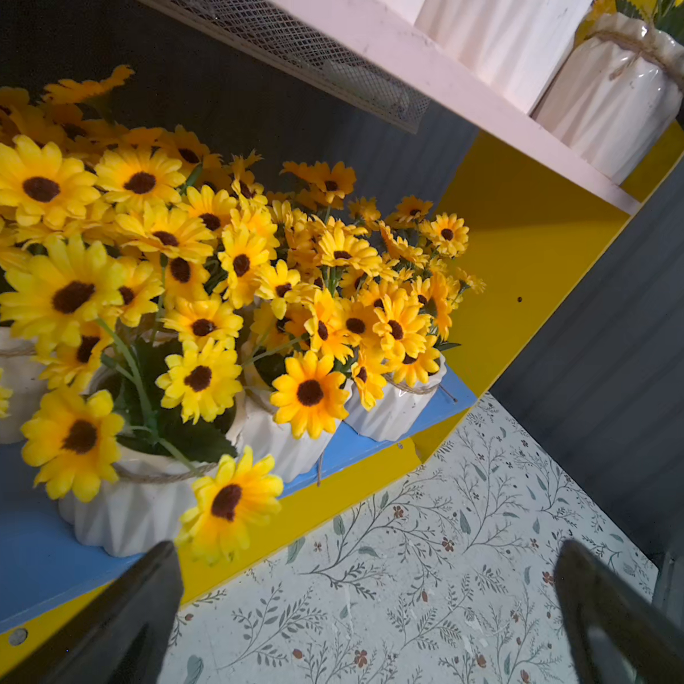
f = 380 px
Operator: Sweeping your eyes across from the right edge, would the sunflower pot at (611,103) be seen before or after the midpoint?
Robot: before
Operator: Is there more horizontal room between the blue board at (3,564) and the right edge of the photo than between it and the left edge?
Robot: yes
